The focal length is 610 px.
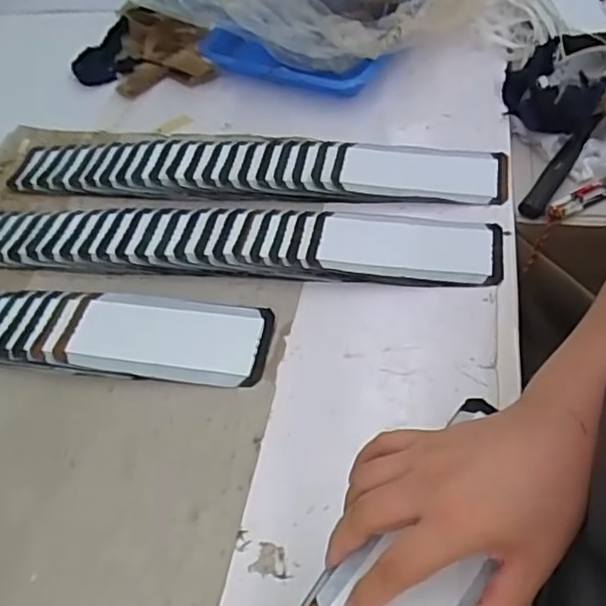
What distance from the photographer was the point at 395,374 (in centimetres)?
46.1

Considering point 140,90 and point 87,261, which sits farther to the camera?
point 140,90

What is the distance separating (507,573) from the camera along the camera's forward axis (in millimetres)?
281

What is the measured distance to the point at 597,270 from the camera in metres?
0.578

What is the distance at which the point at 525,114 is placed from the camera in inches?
23.62

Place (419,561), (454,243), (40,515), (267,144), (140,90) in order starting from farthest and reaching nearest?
(140,90), (267,144), (454,243), (40,515), (419,561)

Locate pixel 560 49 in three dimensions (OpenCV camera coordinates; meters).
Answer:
(0.284, -0.280, 0.643)

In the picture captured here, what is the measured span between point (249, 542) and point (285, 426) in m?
0.084

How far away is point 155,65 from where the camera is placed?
748 mm

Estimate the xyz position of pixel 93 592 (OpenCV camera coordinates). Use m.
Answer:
(-0.130, 0.184, 0.409)

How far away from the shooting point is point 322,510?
0.410 meters

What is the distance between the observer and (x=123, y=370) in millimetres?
502

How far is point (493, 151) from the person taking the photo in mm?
588

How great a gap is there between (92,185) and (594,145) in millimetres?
504

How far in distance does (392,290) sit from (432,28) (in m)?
0.344

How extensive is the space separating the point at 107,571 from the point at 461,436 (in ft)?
0.841

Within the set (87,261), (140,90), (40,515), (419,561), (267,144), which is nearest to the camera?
(419,561)

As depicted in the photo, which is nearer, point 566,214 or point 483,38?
point 566,214

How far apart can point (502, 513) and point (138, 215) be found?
451mm

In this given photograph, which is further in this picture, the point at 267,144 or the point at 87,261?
the point at 267,144

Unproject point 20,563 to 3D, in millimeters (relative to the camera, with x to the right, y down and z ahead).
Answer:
(-183, 172, 431)

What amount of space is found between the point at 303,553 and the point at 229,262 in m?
0.252

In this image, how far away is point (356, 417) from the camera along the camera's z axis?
0.447m
